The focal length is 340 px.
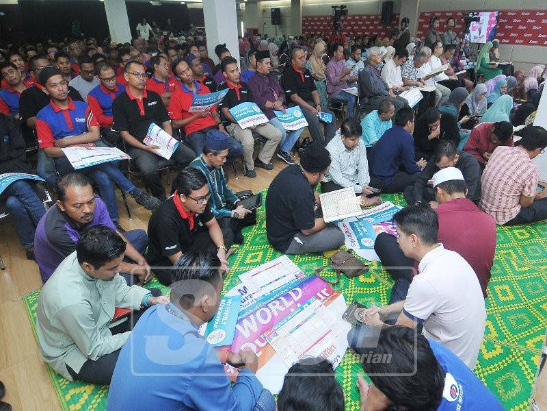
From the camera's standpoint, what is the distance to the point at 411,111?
146 inches

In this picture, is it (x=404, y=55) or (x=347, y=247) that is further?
(x=404, y=55)

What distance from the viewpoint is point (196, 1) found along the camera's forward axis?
17.2 metres

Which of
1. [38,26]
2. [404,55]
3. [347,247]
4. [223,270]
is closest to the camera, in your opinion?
[223,270]

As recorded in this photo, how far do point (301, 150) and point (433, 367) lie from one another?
444 centimetres

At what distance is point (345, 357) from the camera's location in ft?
6.91

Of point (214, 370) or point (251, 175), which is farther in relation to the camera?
point (251, 175)

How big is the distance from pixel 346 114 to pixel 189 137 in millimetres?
3510

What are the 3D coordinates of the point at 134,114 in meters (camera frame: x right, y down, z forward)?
(-1.56, -1.01, 3.76)

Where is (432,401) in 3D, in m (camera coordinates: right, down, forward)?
(0.53, 0.65, 1.12)

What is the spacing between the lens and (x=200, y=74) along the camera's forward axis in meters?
4.98

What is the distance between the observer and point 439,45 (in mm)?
7223

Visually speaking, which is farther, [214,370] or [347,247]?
[347,247]

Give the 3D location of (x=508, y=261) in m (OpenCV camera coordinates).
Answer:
(2.08, 0.49, 2.97)

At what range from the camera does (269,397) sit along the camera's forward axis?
5.23 ft

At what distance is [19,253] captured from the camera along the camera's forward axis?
3.19m

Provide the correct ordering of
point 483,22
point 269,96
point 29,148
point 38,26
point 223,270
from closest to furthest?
point 223,270, point 29,148, point 269,96, point 483,22, point 38,26

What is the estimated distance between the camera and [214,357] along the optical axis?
1.31 m

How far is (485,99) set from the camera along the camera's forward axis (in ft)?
19.0

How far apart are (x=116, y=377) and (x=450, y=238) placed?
197 centimetres

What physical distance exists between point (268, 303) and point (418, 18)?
13514mm

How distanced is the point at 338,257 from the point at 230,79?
307 centimetres

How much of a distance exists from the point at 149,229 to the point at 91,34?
18.3 meters
